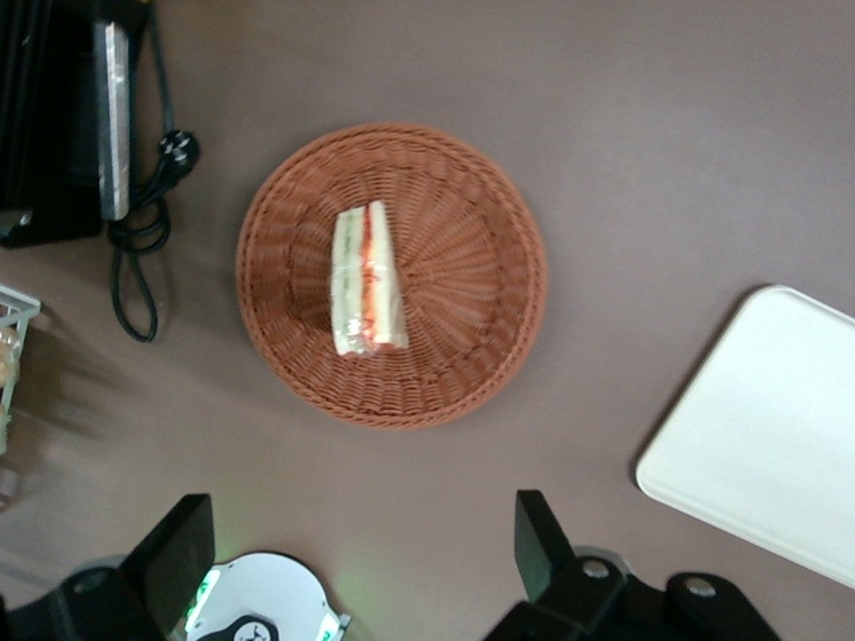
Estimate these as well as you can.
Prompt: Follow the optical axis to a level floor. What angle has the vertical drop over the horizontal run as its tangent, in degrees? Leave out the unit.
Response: 74

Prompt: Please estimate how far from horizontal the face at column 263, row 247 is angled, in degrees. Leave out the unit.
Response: 66

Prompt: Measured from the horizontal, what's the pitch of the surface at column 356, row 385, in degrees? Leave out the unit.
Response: 53

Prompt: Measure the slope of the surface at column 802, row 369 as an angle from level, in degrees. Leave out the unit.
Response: 0

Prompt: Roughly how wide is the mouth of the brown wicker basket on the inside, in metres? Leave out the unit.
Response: 0.273

